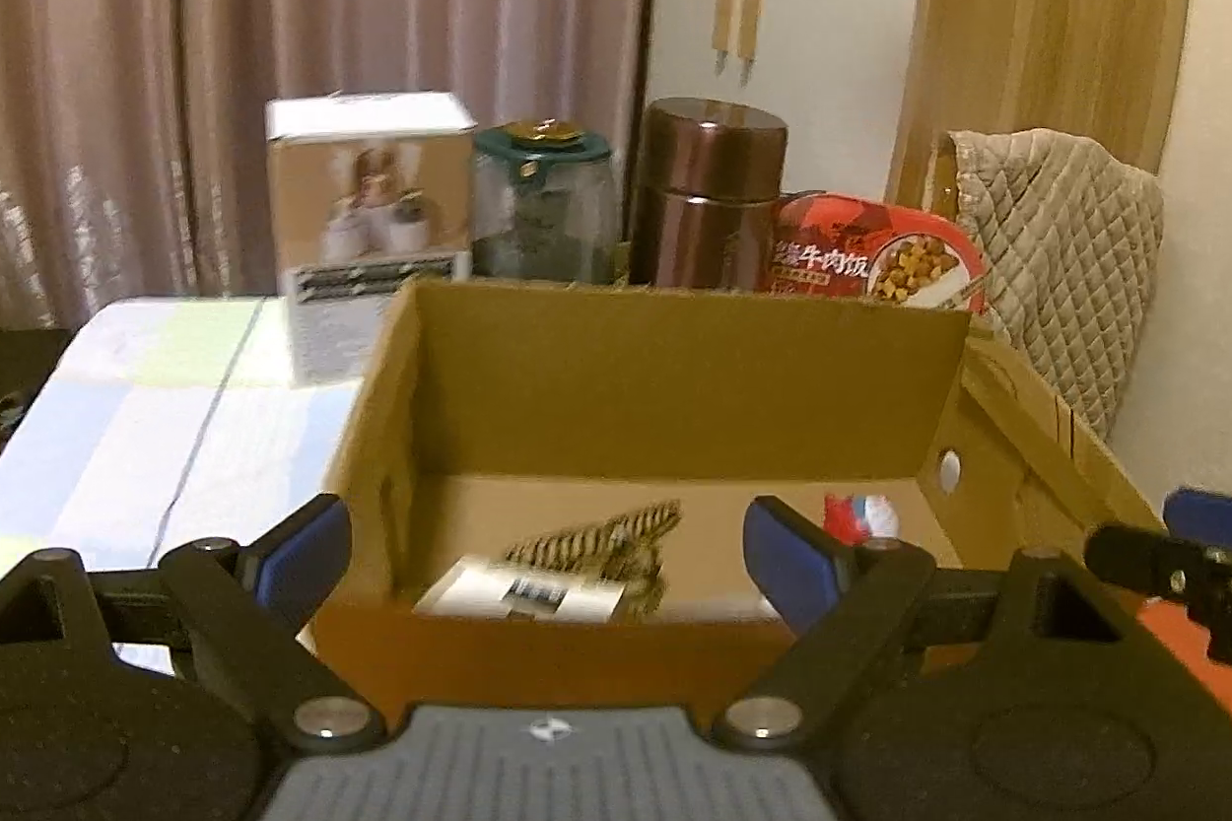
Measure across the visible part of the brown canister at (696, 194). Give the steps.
Actual size ≈ 10.8 cm
Opposite edges: (633, 186), (775, 204)
Size in pixels = √((775 - 633)² + (204 - 186)²) = 143 px
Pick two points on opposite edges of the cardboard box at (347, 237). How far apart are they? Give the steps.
Actual size ≈ 13.1 cm
Opposite edges: (275, 240), (469, 234)
Size in pixels = √((469 - 275)² + (240 - 234)²) = 194 px
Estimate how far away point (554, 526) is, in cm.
40.0
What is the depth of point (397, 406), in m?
0.32
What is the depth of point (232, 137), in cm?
123.4
